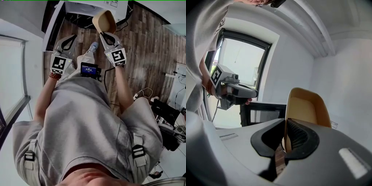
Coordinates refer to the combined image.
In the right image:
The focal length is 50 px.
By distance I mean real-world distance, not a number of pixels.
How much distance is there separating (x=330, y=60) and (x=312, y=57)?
1.470 ft

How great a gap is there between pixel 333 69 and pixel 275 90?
119.6cm

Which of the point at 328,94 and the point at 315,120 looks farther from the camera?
the point at 328,94

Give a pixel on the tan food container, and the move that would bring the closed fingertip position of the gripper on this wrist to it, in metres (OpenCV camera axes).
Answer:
[305,107], offset (0.074, -0.005, 0.045)

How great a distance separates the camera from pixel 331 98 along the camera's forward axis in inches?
28.58

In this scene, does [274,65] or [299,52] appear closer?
[274,65]

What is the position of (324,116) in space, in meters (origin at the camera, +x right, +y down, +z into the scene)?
(0.132, 0.071, 0.120)

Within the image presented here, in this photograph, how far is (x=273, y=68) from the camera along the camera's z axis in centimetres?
65.6

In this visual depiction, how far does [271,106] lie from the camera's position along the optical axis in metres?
0.39

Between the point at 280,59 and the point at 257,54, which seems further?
the point at 257,54

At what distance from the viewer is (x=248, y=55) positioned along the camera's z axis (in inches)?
32.49

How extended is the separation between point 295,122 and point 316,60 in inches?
62.06

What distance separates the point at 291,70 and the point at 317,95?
32.04 inches

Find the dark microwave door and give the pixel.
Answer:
(264, 115)

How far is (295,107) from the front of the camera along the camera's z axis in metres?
0.15

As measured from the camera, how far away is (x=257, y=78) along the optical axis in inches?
33.80

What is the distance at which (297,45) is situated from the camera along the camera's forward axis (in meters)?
0.78

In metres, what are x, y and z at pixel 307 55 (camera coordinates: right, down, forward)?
(0.604, -0.850, 0.956)

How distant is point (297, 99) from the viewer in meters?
0.16
